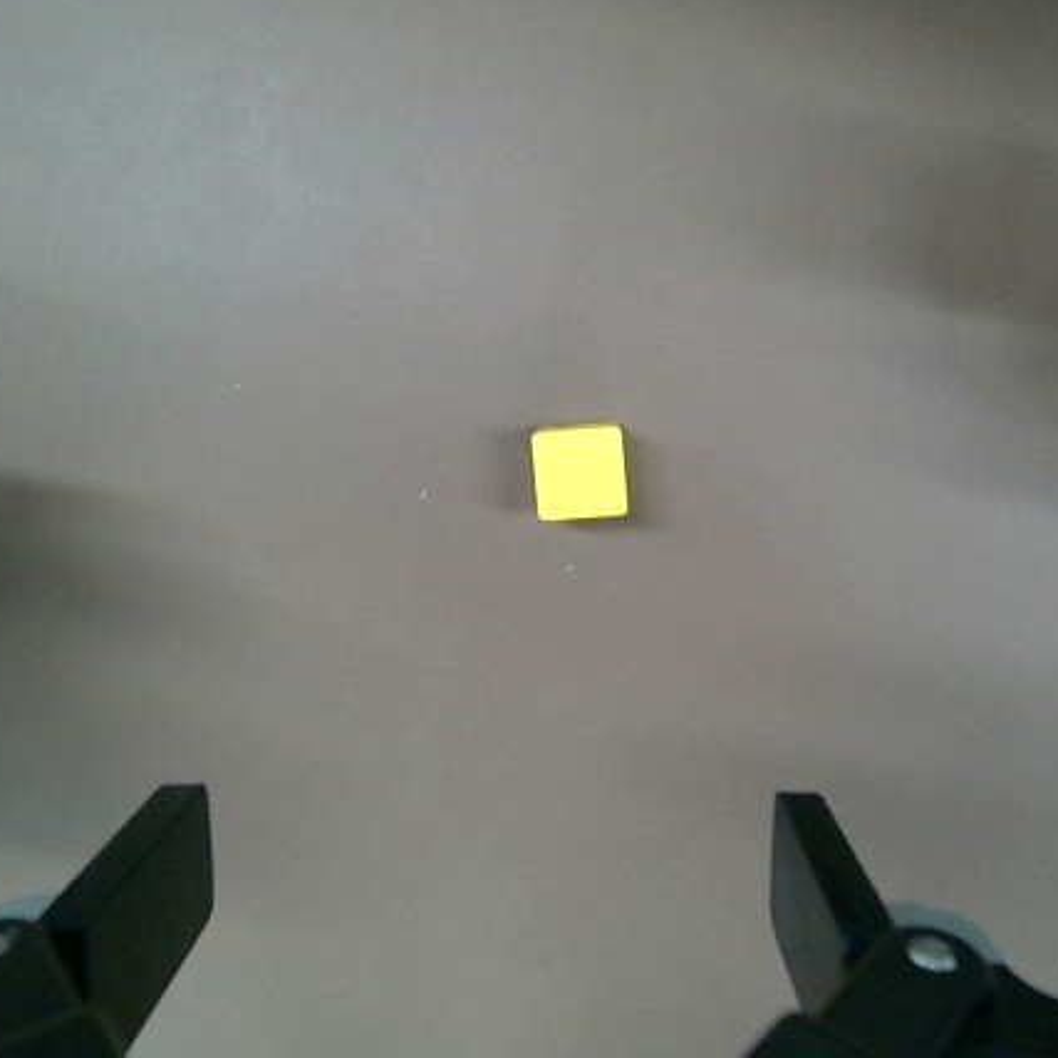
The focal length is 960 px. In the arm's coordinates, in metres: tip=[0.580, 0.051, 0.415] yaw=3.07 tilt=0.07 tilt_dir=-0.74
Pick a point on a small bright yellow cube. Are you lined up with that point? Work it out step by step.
Small bright yellow cube: at (583, 481)
Where the gripper would land: (579, 517)
Error right in the picture ≈ 0.004 m
Error up in the picture ≈ 0.025 m
Picture right, in the arm's axes = (cos(yaw), sin(yaw)) = (cos(3.07), sin(3.07)) = (-0.997, 0.072)
Picture up, in the arm's axes = (-sin(yaw), cos(yaw)) = (-0.072, -0.997)
Move = error right * picture right + error up * picture up = 0.004 * (-0.997, 0.072) + 0.025 * (-0.072, -0.997) = (-0.006, -0.025) m
New position = tip + move = (0.580, 0.051) + (-0.006, -0.025) = (0.574, 0.026) m
Length of the move = sqrt((-0.006)^2 + (-0.025)^2) = 0.026 m
Lined up (within 0.02 m)? 0.026 >= 0.02, so no
